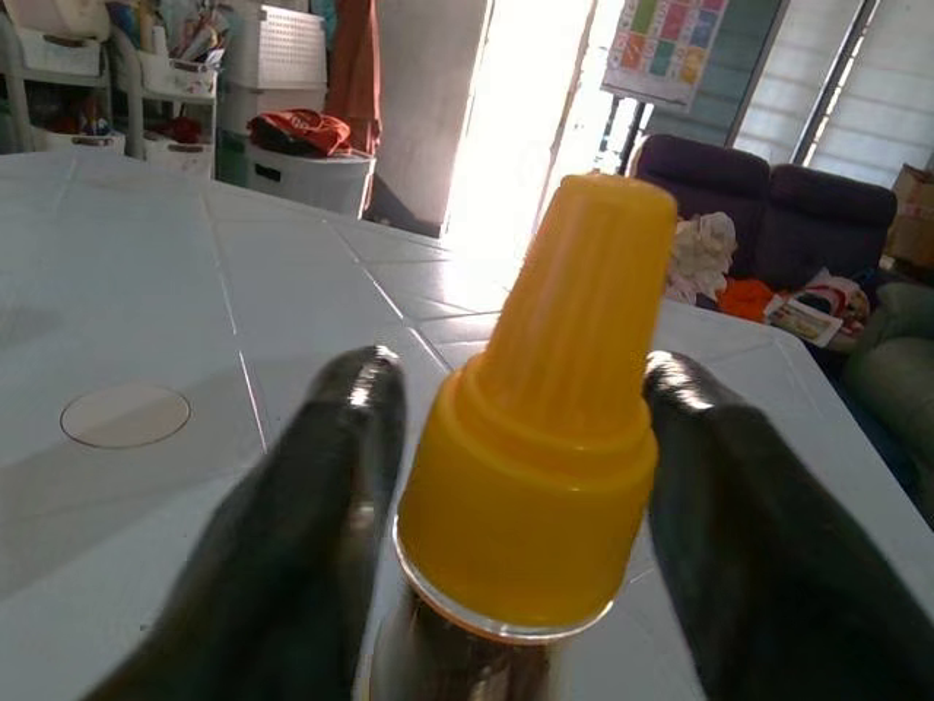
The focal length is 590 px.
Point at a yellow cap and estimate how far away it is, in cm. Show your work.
Position in the image: (547, 424)
Opposite edges: (487, 617), (627, 179)
Span in pixels = √((627 - 487)² + (617 - 179)²) = 460 px
Actual span ≈ 5.3 cm
Depth = focal length × actual span / span in pixels = 590 × 5.3 / 460 = 6.8 cm
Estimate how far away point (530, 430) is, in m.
0.065
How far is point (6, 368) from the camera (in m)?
0.259
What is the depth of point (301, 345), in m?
0.333
